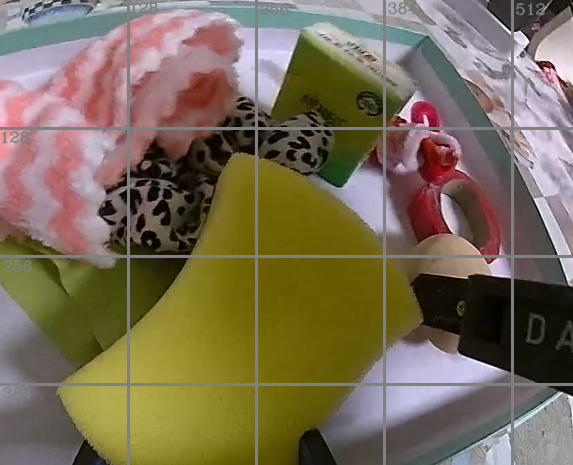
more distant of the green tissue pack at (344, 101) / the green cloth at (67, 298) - The green tissue pack.
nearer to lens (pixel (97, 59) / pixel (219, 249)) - Pixel (219, 249).
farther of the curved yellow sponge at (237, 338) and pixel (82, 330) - Pixel (82, 330).
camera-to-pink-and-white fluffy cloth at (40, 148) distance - 11 centimeters.
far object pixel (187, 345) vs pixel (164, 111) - Pixel (164, 111).
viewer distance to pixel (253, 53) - 24 centimeters.
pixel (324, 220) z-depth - 11 centimeters.
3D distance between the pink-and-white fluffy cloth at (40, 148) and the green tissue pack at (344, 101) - 11 centimeters.
